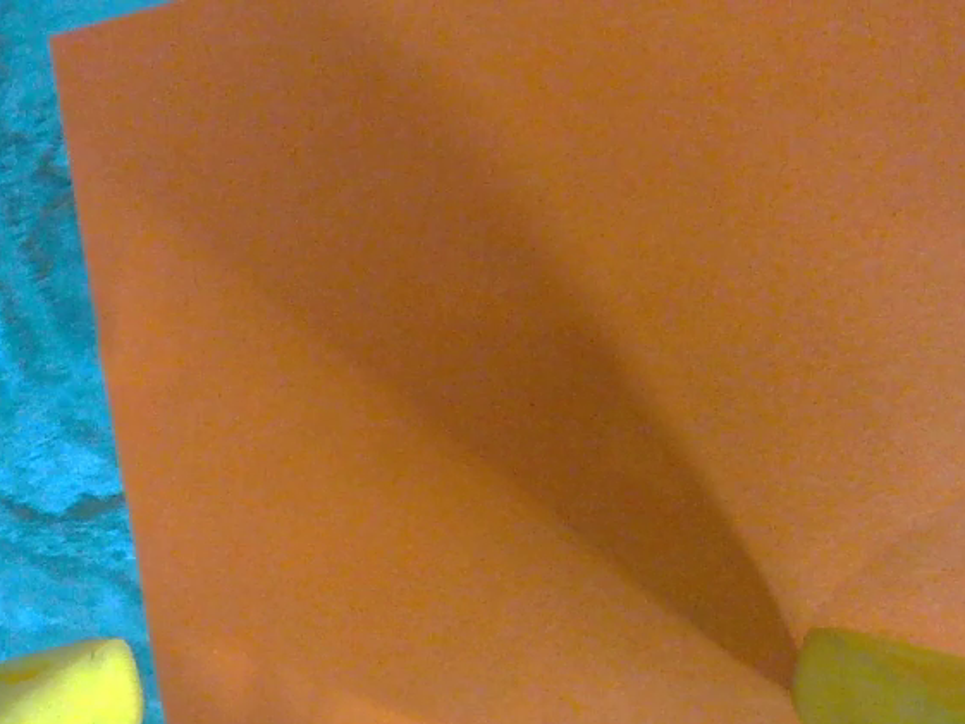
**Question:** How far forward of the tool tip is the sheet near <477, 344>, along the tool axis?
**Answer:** Around 2.6 centimetres.

